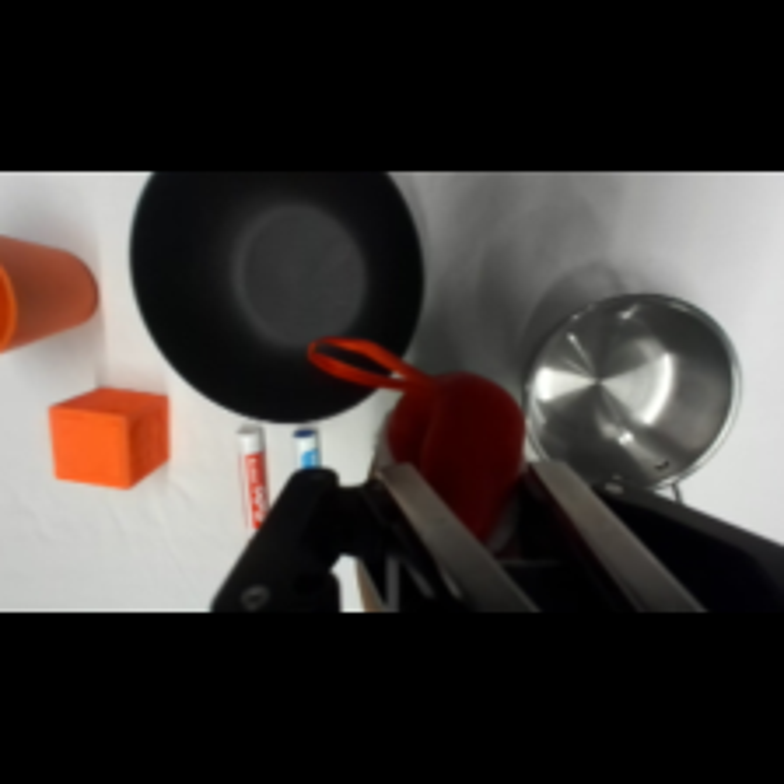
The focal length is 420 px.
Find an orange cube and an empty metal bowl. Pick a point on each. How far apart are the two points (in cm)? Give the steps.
Orange cube: pixel (110, 435), depth ≈ 28.5 cm
Empty metal bowl: pixel (631, 386), depth ≈ 29.6 cm
Offset in the image plane ≈ 35.9 cm
Depth offset = 29.6 - 28.5 = 1.1 cm
Total distance = √(offset in the image plane² + depth offset²) = √(35.9² + 1.1²) = 35.9 cm
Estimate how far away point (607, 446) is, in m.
0.301
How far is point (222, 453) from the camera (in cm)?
33.6
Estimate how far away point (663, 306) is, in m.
0.252
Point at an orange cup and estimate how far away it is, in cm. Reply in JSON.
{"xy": [36, 295], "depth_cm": 25.1}
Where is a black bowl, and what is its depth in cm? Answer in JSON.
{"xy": [278, 281], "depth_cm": 29.9}
